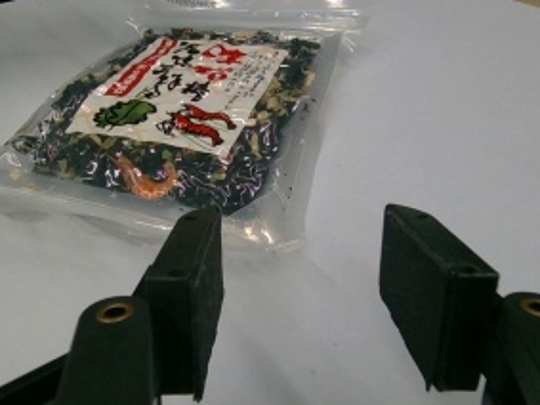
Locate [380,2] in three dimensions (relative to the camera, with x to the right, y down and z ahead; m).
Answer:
(0.102, -0.183, 0.383)

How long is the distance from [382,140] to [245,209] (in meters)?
0.096

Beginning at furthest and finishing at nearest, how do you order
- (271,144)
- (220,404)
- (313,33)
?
(313,33), (271,144), (220,404)

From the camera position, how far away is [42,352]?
0.150 m

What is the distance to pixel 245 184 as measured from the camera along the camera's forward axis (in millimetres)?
197

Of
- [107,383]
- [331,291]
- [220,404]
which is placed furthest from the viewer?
[331,291]

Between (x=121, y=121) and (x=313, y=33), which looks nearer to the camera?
(x=121, y=121)

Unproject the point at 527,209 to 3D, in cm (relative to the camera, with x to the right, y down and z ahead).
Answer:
(12.1, 0.3, 19.4)

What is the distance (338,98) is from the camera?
0.269m

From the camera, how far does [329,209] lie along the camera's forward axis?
198 mm

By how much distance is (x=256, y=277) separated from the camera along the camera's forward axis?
17.1cm

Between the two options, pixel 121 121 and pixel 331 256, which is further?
pixel 121 121

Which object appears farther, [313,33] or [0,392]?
[313,33]

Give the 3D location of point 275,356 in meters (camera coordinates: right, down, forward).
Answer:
(0.002, 0.055, 0.147)

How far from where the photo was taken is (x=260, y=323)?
156 mm

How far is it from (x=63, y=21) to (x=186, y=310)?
1.274ft

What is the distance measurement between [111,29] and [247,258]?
0.912 feet

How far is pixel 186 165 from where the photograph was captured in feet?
0.667

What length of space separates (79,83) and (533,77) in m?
0.298

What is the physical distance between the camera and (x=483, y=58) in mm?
301

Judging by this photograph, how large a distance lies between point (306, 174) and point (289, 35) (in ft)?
0.461

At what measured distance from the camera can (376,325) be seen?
154 mm

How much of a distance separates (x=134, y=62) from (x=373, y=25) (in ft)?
0.648
